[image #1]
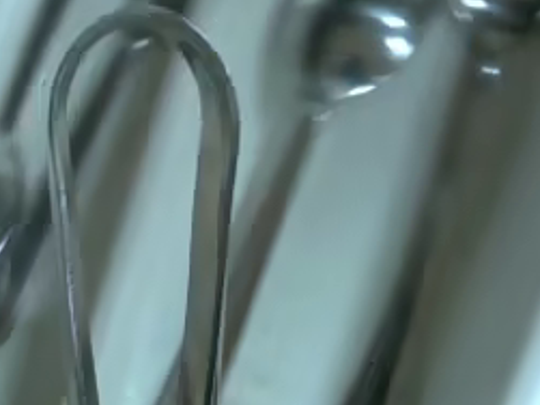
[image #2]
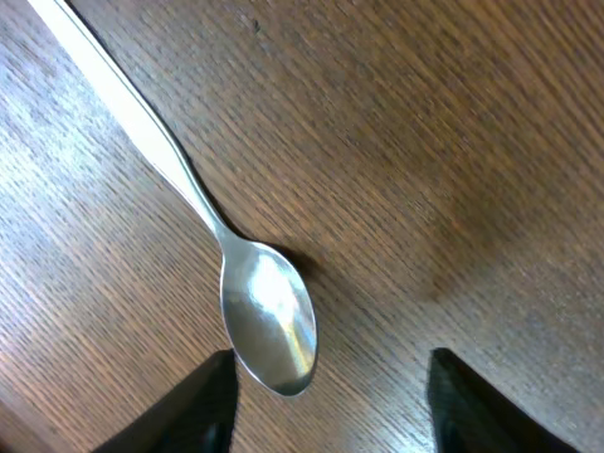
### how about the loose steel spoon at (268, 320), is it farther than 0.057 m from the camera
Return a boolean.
true

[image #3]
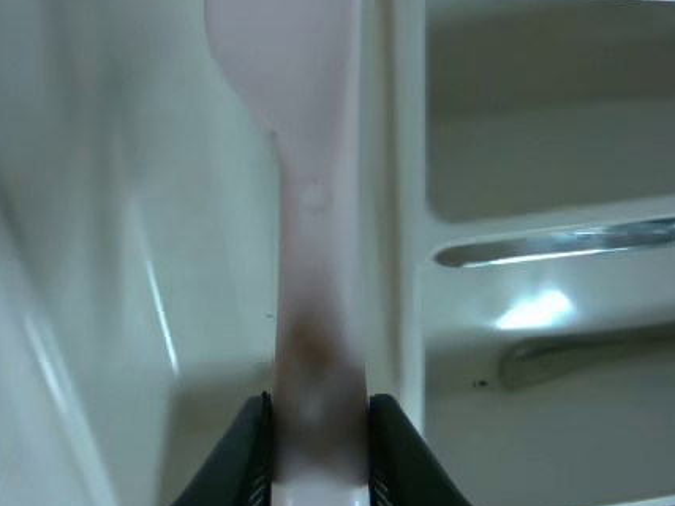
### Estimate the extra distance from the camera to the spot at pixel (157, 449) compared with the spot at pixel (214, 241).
0.032 m

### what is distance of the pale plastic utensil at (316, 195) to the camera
0.084 m

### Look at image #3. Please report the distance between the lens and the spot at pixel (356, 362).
0.093 m

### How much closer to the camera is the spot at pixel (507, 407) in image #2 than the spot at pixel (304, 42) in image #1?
0.165 m

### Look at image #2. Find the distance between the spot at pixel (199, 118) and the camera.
0.110 m

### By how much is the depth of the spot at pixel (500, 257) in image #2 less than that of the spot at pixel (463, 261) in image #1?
0.117 m

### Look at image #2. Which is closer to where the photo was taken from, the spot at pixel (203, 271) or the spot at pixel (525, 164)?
the spot at pixel (525, 164)

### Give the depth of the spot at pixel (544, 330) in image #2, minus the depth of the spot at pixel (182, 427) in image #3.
-0.083 m

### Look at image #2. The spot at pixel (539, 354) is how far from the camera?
0.103 m

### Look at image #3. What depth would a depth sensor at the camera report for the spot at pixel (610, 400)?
0.187 m

